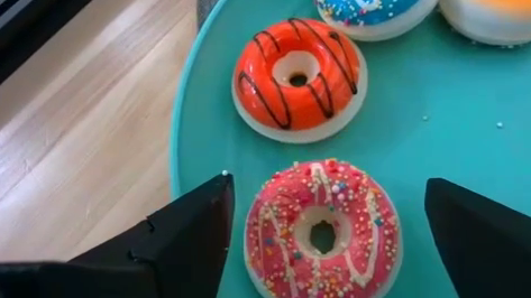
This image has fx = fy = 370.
**Forward distance along the gripper's pointing direction, fingertips to the teal plate seen at column 523, row 126 in m?**
0.025

**Give me the range from the camera to the small pink sprinkled donut seen at column 322, row 240. In m, please.**
0.116

**How should I move — left/right, up/down — so the gripper aims at the small pink sprinkled donut seen at column 322, row 240 in m? Use signs: + is right and up.**
[-0.004, -0.018]

**wrist cam says up or down from the tool axis for the teal plate seen at column 523, row 126?**
up

